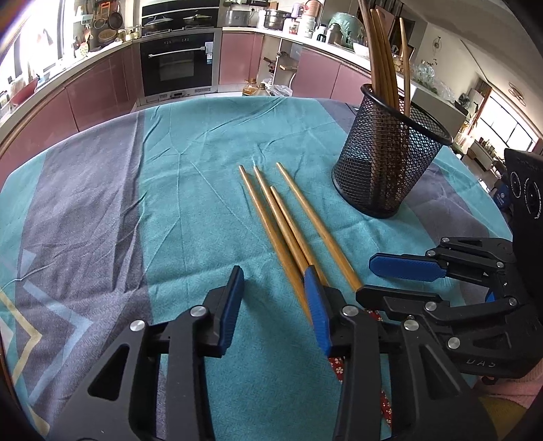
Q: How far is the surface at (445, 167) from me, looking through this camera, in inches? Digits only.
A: 10.7
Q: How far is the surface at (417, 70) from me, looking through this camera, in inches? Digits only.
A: 25.3
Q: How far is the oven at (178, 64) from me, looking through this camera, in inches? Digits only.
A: 58.1
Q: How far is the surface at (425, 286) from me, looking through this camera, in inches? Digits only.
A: 5.3
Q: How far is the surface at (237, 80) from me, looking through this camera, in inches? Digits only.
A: 73.9
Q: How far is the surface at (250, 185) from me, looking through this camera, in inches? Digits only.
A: 6.5
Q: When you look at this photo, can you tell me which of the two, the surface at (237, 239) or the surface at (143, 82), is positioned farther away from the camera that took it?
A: surface at (143, 82)
